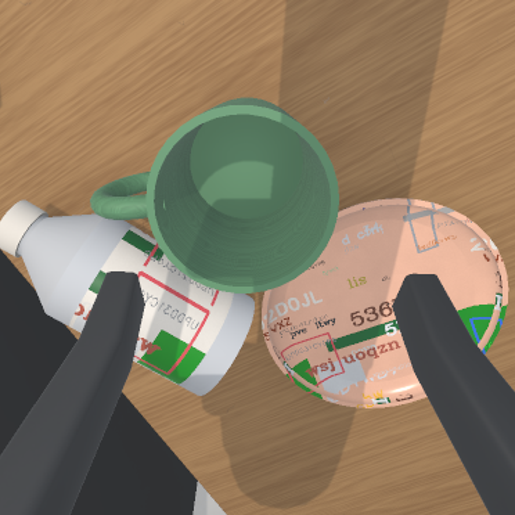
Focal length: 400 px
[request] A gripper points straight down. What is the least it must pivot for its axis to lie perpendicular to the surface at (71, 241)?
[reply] Approx. 56 degrees
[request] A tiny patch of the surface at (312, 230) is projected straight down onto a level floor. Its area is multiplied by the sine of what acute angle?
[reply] Approx. 0 degrees
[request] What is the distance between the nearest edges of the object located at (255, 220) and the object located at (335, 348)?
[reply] Approx. 1.7 centimeters
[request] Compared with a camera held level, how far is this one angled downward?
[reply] Approx. 67 degrees
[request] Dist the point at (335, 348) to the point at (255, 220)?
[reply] Approx. 11.3 centimeters
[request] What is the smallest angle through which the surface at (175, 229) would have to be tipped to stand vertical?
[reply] Approx. 0 degrees
